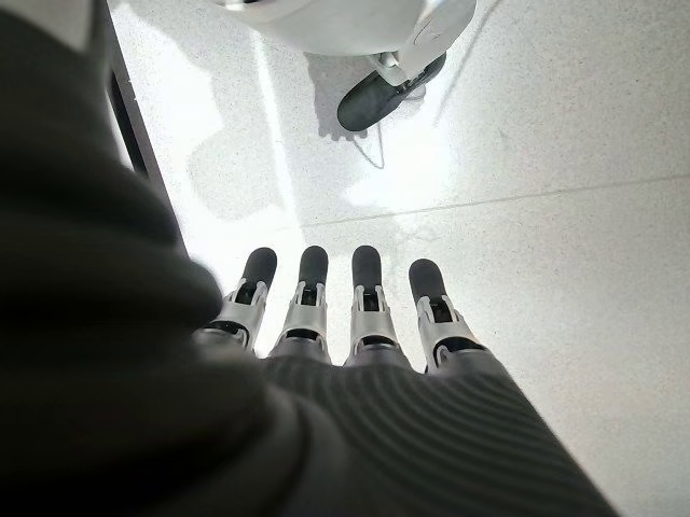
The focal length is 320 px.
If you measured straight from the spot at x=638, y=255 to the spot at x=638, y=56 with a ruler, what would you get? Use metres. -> That's roughly 0.301 m.
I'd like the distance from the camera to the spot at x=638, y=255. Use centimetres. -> It's 51.8 cm away.
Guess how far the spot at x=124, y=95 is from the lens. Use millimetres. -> Around 536 mm.
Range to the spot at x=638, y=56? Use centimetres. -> Its depth is about 42.9 cm.
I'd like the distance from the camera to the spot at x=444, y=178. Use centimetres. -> 54.2 cm, roughly.
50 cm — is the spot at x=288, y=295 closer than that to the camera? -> no
